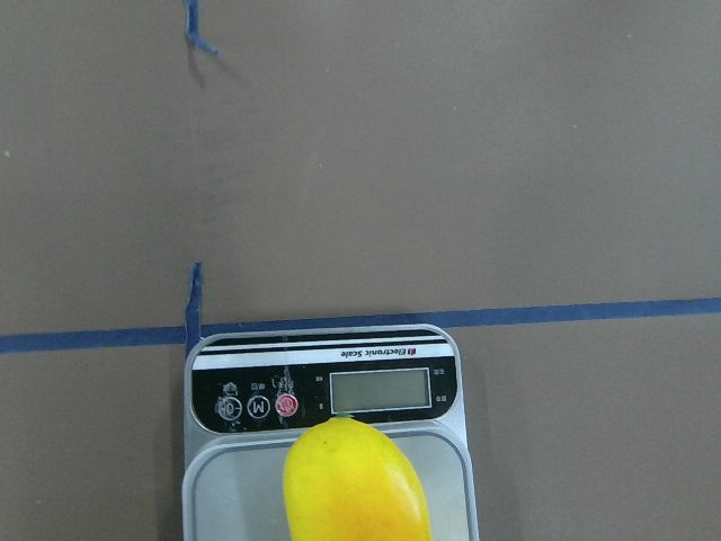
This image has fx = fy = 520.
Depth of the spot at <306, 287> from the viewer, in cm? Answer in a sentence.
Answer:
From the viewpoint of this photo, the spot at <306, 287> is 29.6 centimeters away.
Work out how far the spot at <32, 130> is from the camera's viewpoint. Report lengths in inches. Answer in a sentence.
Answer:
The range from the camera to the spot at <32, 130> is 11.4 inches.
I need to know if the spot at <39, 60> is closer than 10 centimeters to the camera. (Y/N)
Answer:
N.
